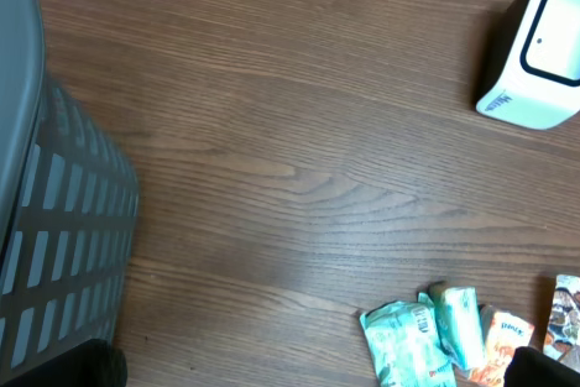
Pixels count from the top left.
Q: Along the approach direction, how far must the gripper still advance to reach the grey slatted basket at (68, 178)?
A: Close to 119 mm.
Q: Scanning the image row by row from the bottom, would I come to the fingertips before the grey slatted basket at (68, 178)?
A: Yes.
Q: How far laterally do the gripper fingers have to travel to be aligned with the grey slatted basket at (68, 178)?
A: Probably 122 mm to the left.
